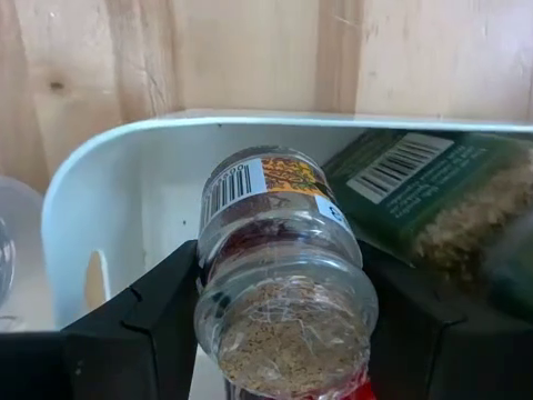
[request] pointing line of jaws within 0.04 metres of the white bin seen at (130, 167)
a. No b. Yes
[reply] a
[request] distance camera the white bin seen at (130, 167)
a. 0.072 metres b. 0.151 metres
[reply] b
